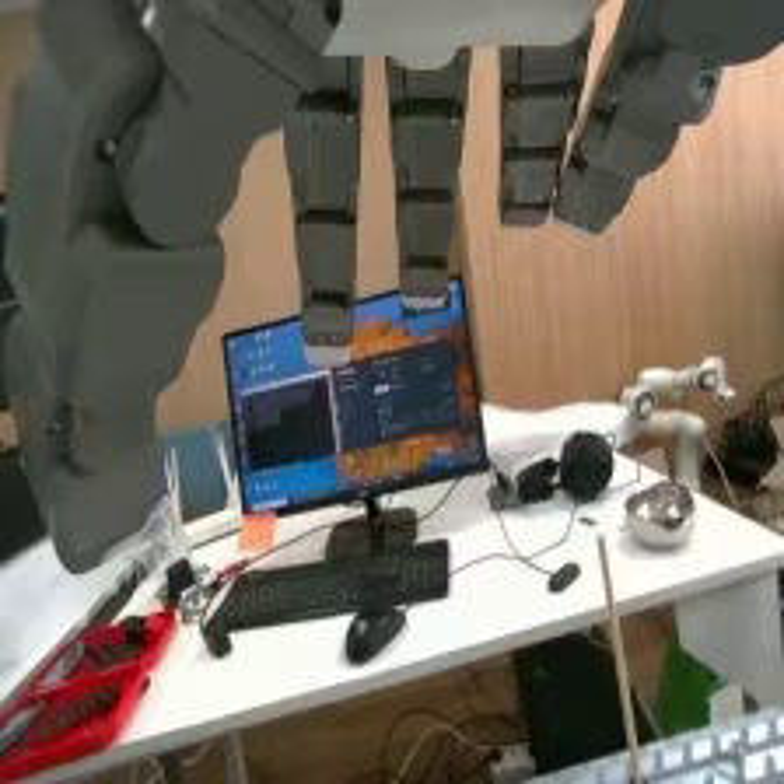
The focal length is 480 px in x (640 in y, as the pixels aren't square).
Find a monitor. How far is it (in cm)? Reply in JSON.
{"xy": [404, 411], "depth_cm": 104.2}
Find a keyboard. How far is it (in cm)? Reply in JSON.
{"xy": [414, 575], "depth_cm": 86.0}
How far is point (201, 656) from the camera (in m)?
0.809
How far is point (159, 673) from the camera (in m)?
0.789
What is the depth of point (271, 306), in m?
2.691
